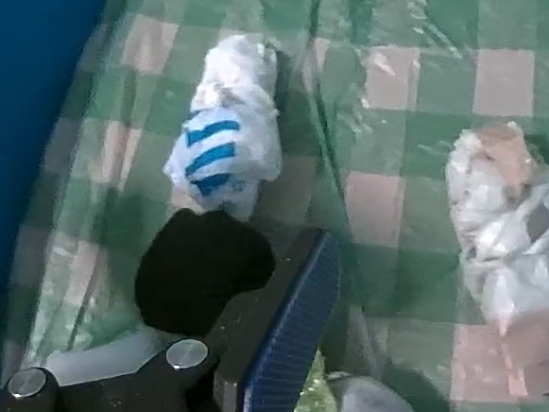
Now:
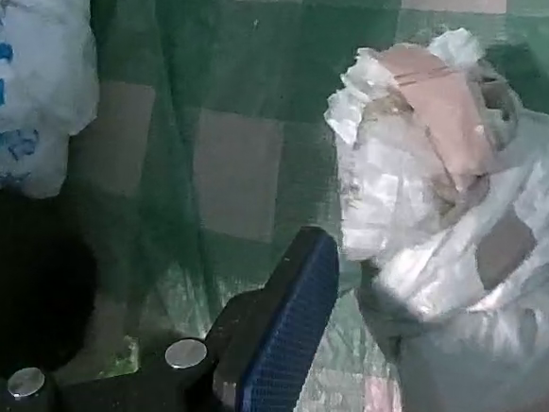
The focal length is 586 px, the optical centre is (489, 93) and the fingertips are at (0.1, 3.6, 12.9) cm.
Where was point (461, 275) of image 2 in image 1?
[519, 232]
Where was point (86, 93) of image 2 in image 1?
[279, 156]
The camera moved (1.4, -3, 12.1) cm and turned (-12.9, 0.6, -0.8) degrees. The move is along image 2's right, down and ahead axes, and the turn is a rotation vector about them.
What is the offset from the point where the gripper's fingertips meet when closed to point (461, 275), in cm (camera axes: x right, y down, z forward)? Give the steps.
Match in image 1: (519, 232)
Lens distortion: small
Without the rotation = (519, 232) rotated by (12.9, -0.6, 0.8) degrees = (511, 98)
Shift in y = 98 - 275 = -177 px
Pixels from centre = 98 - 93 = 5 px
Depth = (focal length · move down - pixels from centre · move ahead) / shift = (586 · (-3) - 5 · 12.1) / (-177) = (-1758 - 60.5) / (-177) = -1818.5 / (-177) = 10.3 cm
Right of the camera = (x - centre x) · depth / focal length = (461 - 489) · 10.3 / 586 = -0.5 cm
Down from the camera = (y - centre y) · depth / focal length = (275 - 93) · 10.3 / 586 = 3.2 cm
From the fingertips = (right, down, depth) - fingertips = (-0.5, 3.2, 10.3) - (0.1, 3.6, 12.9) = (-0.6, -0.4, -2.6) cm
If I closed now, would that point be between the fingertips? yes
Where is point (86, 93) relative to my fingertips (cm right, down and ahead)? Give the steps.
Match in image 1: (279, 156)
Lens distortion: too large to triangulate
Estimated depth ≈ 14.0 cm
Right of the camera ≈ -11.6 cm
Down from the camera ≈ 0.0 cm
From the fingertips = (right, down, depth) - fingertips = (-11.6, 0.0, 14.0) - (0.1, 3.6, 12.9) = (-11.7, -3.6, 1.1) cm
If I closed now, would that point be between the fingertips? no
